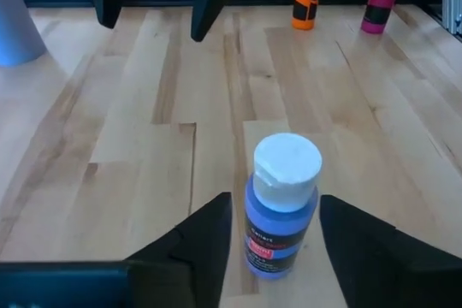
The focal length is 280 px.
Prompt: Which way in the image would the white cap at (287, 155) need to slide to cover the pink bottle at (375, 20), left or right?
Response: Right.

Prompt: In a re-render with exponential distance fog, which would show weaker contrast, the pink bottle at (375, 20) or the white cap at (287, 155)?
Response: The pink bottle.

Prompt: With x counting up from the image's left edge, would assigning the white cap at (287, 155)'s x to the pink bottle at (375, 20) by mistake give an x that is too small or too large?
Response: Too small.

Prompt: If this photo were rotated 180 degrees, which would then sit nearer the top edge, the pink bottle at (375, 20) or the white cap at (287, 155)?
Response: The white cap.

